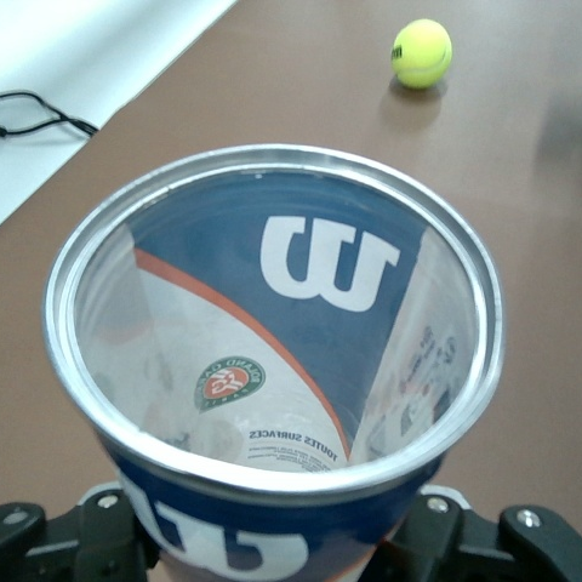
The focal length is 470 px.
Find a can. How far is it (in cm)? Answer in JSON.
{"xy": [273, 318], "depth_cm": 16.0}
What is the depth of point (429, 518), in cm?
10.8
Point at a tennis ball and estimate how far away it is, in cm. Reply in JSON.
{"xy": [421, 55], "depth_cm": 49.3}
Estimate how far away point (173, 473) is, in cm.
6.9
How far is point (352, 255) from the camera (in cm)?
14.1
